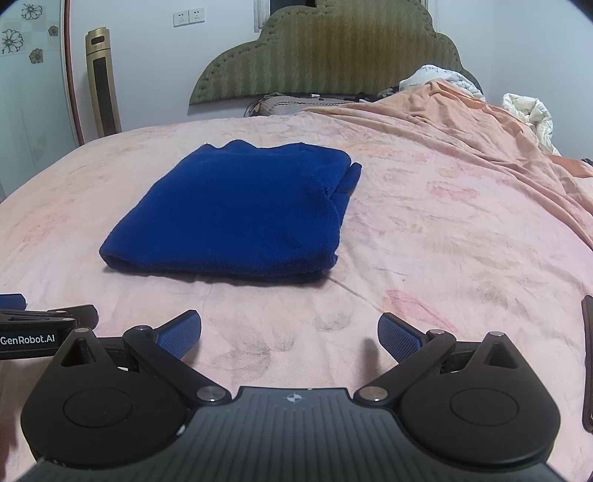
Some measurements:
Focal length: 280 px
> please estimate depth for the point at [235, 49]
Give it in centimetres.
118.7 cm
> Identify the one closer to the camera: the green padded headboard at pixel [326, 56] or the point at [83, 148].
the point at [83, 148]
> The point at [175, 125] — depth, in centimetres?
71.7 cm
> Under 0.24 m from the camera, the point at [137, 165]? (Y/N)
N
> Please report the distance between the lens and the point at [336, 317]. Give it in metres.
0.183 m
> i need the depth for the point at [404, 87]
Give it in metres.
0.781 m
